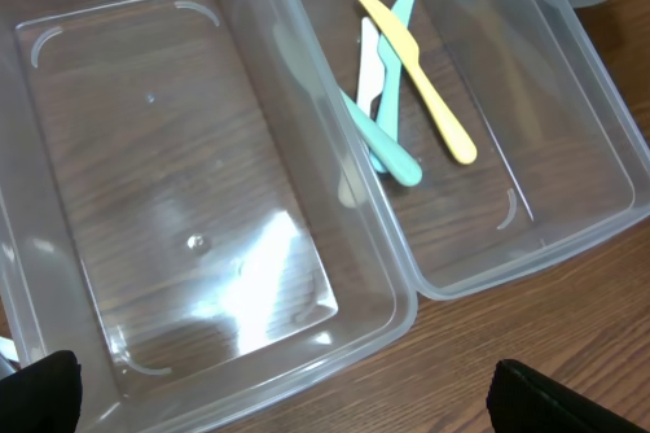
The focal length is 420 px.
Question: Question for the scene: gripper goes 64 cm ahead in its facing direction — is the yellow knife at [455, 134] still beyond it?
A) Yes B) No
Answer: B) No

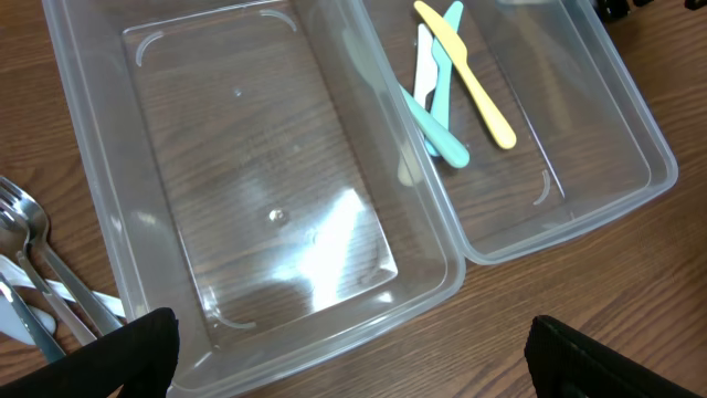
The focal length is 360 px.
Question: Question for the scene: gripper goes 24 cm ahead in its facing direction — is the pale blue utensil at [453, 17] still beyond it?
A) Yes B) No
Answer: A) Yes

